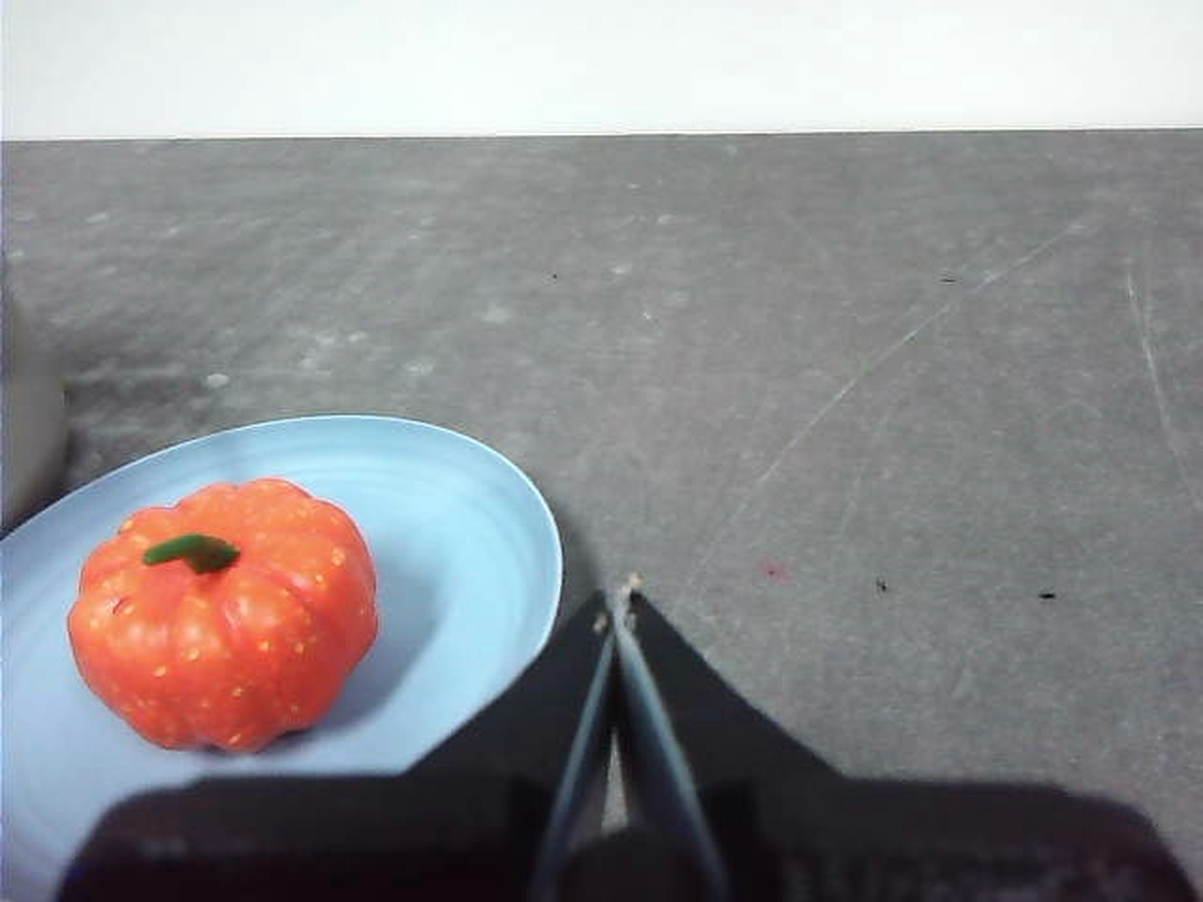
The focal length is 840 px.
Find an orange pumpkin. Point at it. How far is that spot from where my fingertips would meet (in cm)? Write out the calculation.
Where the fingertips would meet: at (616, 611), depth ~ 13.4 cm
Orange pumpkin: at (222, 615), depth ~ 22.2 cm
Forward = object depth - fingertip depth = 22.2 - 13.4 = 8.8 cm
Right of the fingertips ~ -10.3 cm
Down from the fingertips ~ 1.8 cm
Distance = sqrt(forward**2 + right**2 + down**2) = sqrt(8.8**2 + (-10.3)**2 + 1.8**2) = 13.7 cm
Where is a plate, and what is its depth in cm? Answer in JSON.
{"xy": [457, 527], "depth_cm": 31.9}
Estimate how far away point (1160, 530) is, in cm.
30.1
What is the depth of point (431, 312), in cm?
47.2
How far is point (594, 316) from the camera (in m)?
0.459
